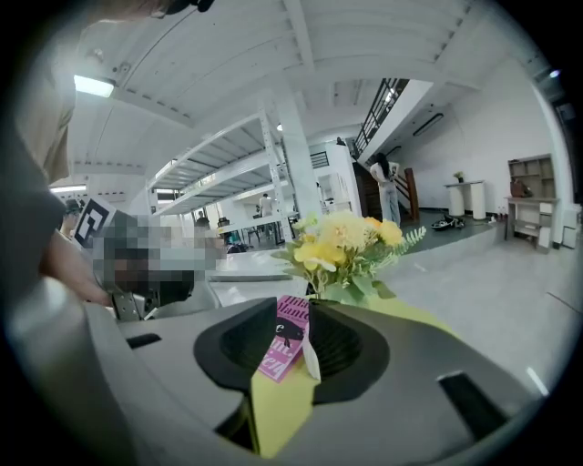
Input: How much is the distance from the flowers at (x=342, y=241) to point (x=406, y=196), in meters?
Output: about 4.254 m
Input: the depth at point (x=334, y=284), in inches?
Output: about 6.8 in
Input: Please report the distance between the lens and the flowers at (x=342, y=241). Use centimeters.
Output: about 16.9 cm
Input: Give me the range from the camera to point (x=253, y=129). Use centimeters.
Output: about 107.8 cm
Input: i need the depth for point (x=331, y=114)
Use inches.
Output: about 220.9 in
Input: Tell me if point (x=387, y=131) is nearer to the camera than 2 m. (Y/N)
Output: N
